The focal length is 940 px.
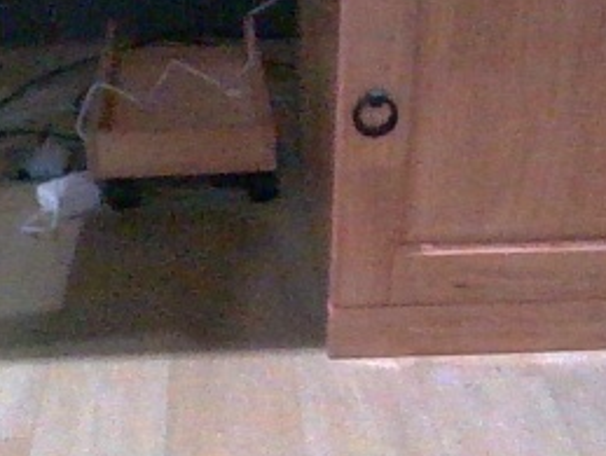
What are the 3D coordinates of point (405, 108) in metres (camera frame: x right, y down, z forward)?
(0.094, -0.110, 0.865)

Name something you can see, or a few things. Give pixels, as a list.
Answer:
- wooden trolley (186, 104)

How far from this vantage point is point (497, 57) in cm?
84.9

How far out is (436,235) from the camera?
934mm

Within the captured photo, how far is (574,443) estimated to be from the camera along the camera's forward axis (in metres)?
0.879

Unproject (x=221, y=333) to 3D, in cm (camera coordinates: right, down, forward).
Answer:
(-9.0, 11.6, 102.1)

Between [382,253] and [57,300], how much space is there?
0.391m

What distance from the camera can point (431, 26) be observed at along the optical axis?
829 millimetres

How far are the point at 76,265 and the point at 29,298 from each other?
0.080m

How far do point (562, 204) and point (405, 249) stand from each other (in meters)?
0.160

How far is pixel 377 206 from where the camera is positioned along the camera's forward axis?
91.2cm

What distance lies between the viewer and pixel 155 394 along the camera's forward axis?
36.82 inches

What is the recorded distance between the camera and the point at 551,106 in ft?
2.879

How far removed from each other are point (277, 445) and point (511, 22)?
44.2cm

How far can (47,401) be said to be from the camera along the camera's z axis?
92.6 cm
